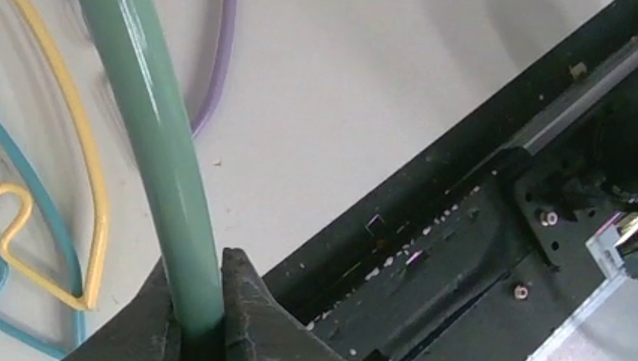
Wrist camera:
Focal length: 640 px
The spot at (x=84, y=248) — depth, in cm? 32.7
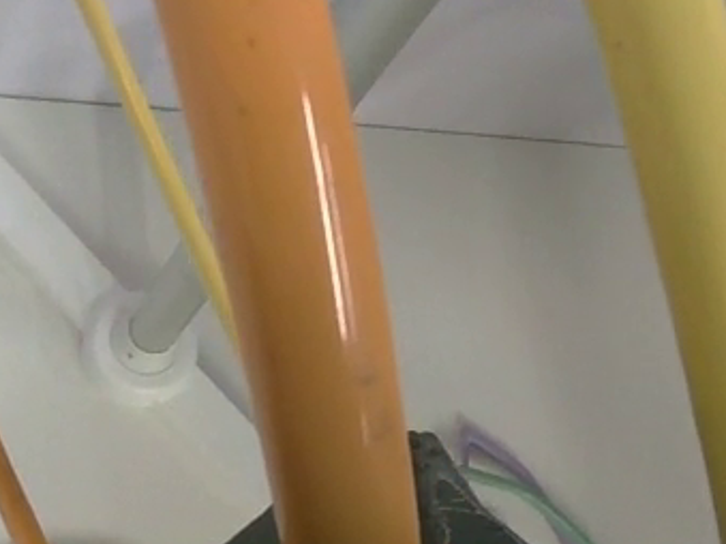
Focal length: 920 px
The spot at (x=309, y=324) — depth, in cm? 6.5
